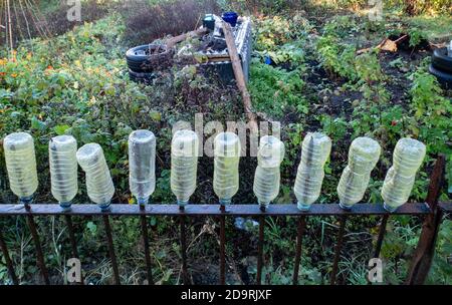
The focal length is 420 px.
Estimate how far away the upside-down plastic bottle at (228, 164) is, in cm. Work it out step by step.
Endpoints: (226, 131), (225, 206)
Physical size ≈ 25.9 cm
Apparent size = √((226 - 225)² + (206 - 131)²) = 75 px
Distance = focal length · physical size / apparent size = 420 · 25.9 / 75 = 145.0 cm
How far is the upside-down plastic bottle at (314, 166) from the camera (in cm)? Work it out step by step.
Endpoints: (319, 132), (304, 210)
Physical size ≈ 27.7 cm
Apparent size = √((319 - 304)² + (210 - 132)²) = 79 px
Distance = focal length · physical size / apparent size = 420 · 27.7 / 79 = 147.3 cm
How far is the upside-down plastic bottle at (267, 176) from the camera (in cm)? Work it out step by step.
Endpoints: (273, 135), (262, 207)
Physical size ≈ 25.3 cm
Apparent size = √((273 - 262)² + (207 - 135)²) = 73 px
Distance = focal length · physical size / apparent size = 420 · 25.3 / 73 = 145.6 cm
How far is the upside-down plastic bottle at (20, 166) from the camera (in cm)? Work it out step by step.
Endpoints: (16, 132), (25, 201)
Physical size ≈ 24.4 cm
Apparent size = √((25 - 16)² + (201 - 132)²) = 70 px
Distance = focal length · physical size / apparent size = 420 · 24.4 / 70 = 146.4 cm
